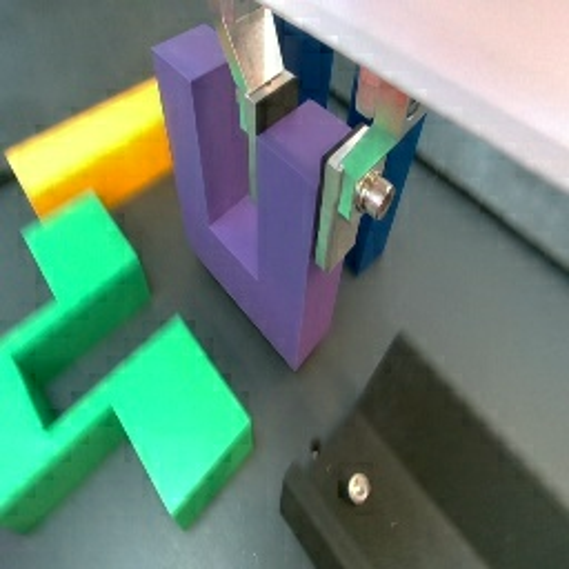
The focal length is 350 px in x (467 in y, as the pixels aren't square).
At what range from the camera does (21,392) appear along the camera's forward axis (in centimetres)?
16.5

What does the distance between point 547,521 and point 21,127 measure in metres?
0.379

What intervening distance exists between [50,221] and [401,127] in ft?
0.692

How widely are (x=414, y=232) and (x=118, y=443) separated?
0.227m

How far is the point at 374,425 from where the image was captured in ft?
0.613

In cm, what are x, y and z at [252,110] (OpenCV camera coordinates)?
(-1.0, -5.3, 13.8)

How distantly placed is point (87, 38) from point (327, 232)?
0.913 ft

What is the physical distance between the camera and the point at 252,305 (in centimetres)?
21.8

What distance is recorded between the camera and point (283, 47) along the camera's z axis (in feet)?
0.690

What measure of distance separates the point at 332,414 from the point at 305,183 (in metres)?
0.109

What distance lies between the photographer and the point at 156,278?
0.774 ft

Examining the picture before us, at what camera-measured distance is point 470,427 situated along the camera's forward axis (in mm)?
162

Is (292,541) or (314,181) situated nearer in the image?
(314,181)

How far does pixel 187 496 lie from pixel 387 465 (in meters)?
0.101

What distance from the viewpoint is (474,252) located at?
259 mm

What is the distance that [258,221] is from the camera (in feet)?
0.551

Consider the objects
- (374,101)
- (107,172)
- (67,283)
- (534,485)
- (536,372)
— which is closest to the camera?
(374,101)

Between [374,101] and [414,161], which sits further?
[414,161]

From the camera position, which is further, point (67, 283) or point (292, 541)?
point (67, 283)

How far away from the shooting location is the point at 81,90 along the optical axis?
0.292 m

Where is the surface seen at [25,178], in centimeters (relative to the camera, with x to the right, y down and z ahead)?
(-16.3, -5.2, 22.3)

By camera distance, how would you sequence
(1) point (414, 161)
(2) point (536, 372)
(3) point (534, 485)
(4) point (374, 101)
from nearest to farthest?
(4) point (374, 101), (3) point (534, 485), (2) point (536, 372), (1) point (414, 161)

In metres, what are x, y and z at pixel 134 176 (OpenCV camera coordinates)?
(-0.110, -0.064, 0.267)
